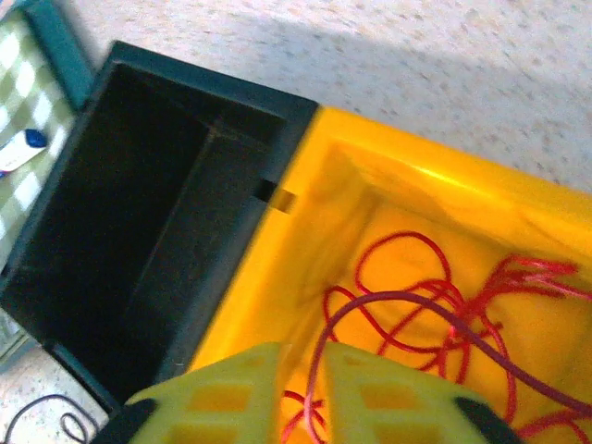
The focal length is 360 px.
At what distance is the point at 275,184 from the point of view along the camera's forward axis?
12.2cm

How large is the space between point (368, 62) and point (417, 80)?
0.031 m

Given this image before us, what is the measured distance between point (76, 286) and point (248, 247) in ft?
0.446

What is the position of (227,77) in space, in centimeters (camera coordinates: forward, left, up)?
(14.0, 2.7, 5.8)

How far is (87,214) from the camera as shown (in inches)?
7.42

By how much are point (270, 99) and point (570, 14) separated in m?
0.150

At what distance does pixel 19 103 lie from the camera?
12.83 inches

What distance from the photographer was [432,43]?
190mm

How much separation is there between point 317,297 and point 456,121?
11.0cm

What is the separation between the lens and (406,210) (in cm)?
17.3

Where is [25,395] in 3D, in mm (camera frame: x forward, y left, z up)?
(266, 202, -126)

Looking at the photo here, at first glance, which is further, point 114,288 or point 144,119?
point 114,288

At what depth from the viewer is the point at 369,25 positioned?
0.207 m

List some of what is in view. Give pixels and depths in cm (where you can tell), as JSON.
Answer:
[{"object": "yellow bin", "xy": [388, 176], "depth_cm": 12.2}, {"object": "black bin", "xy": [213, 79], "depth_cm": 14.3}, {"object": "red cable", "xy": [434, 296]}]

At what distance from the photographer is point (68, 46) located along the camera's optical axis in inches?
12.35

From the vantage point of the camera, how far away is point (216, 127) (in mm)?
218

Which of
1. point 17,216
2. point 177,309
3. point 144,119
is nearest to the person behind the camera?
point 144,119

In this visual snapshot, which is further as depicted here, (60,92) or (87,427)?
(60,92)
